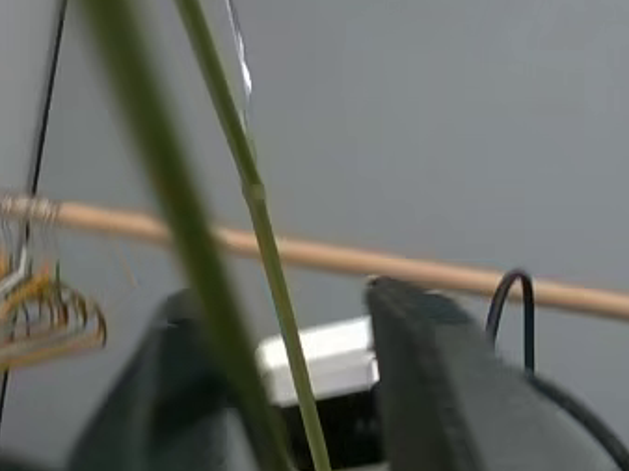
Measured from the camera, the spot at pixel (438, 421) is 7.5 cm away.
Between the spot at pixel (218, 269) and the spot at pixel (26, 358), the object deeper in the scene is the spot at pixel (26, 358).
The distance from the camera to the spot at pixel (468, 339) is 8.4 cm.
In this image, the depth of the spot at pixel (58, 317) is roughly 82.5 cm.
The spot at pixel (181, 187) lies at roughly 7.1 cm from the camera.
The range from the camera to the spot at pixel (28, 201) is 77.7 cm.
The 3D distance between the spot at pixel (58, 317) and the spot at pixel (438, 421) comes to 81.6 cm.
